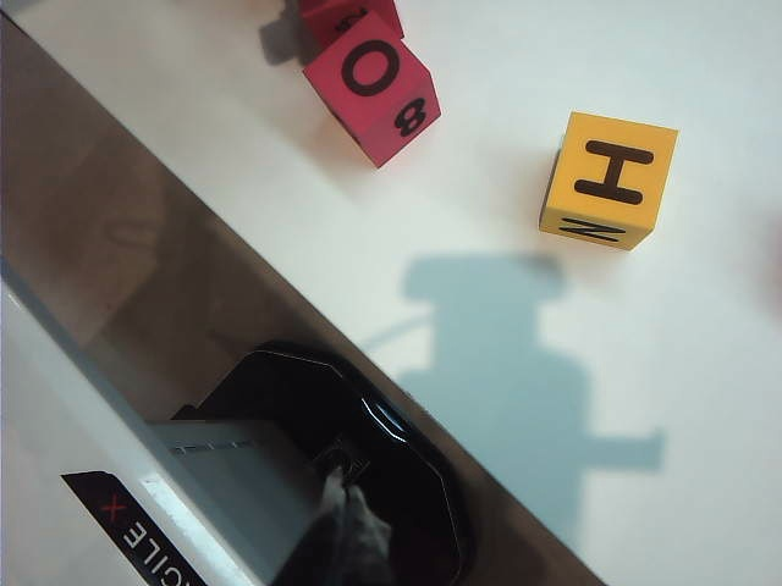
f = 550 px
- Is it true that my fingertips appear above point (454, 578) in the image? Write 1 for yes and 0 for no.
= 1
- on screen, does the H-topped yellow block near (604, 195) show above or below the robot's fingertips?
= above
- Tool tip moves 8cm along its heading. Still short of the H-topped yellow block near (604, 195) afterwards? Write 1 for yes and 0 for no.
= 1
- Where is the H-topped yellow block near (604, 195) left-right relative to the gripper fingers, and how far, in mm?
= right 102
